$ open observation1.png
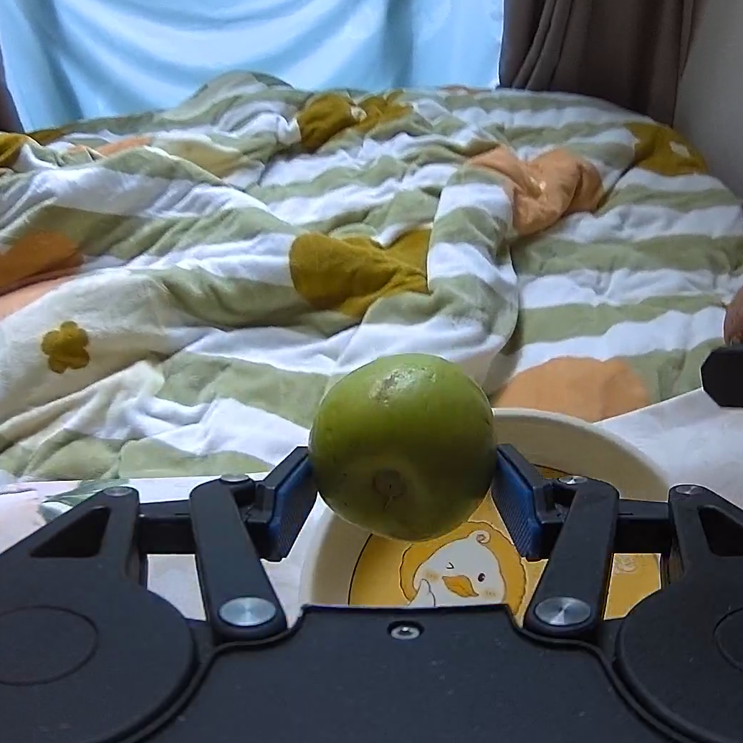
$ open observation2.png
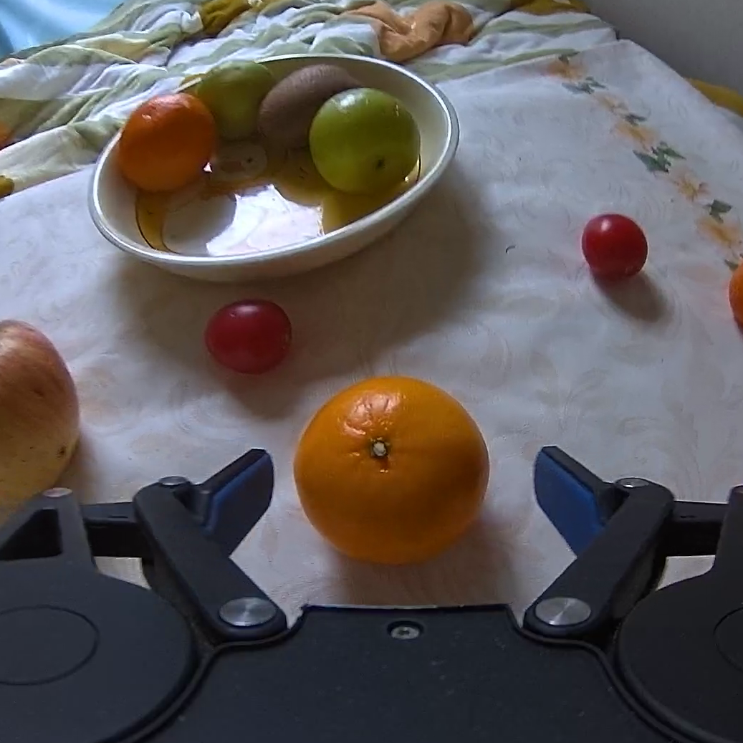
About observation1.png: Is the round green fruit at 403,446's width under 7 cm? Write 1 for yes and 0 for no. 1
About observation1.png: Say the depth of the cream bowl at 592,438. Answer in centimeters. 26.3
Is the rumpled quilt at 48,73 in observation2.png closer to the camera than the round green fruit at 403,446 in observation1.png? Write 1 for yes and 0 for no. 0
